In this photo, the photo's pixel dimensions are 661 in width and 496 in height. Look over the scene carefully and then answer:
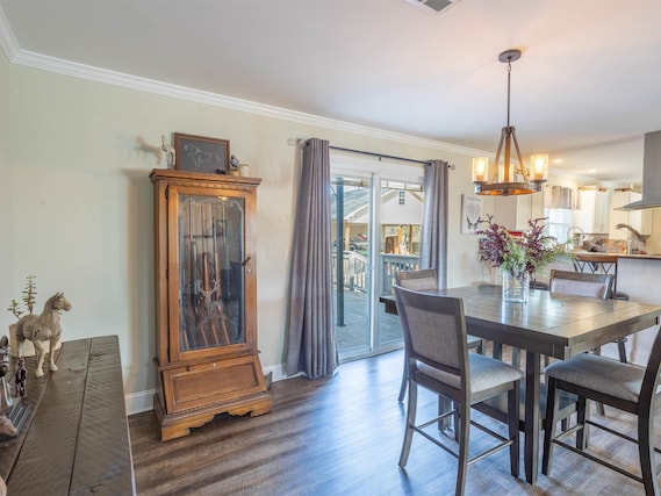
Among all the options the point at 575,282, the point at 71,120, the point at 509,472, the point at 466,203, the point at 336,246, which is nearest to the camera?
the point at 509,472

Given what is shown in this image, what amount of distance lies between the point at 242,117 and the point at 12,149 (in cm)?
152

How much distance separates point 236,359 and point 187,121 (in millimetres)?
1869

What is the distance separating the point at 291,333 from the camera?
3289 millimetres

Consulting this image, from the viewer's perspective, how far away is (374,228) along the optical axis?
400cm

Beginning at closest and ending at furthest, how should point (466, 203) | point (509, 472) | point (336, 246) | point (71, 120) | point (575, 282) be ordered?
point (509, 472) → point (71, 120) → point (575, 282) → point (336, 246) → point (466, 203)

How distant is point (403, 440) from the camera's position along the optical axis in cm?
222

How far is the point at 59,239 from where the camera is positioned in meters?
2.48

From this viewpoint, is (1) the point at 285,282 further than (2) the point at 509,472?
Yes

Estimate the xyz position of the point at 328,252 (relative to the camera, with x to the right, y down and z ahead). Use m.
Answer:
(-0.02, 0.04, 3.39)

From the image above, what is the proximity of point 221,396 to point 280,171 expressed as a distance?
1.90 m

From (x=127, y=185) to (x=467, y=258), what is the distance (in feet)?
12.9

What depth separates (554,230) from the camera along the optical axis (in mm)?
5966

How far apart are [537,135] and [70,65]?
13.9 ft

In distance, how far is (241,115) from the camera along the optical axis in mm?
3079

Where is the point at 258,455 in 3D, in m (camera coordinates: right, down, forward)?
(-0.44, 1.27, 2.23)

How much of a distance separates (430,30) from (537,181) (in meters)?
1.25

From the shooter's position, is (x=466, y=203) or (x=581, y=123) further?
(x=466, y=203)

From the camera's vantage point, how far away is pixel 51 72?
2420 millimetres

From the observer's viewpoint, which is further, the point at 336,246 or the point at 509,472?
the point at 336,246

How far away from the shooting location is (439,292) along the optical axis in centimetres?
290

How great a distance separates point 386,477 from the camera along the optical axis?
2017 mm

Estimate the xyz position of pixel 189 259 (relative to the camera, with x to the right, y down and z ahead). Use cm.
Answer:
(-101, 8, 267)
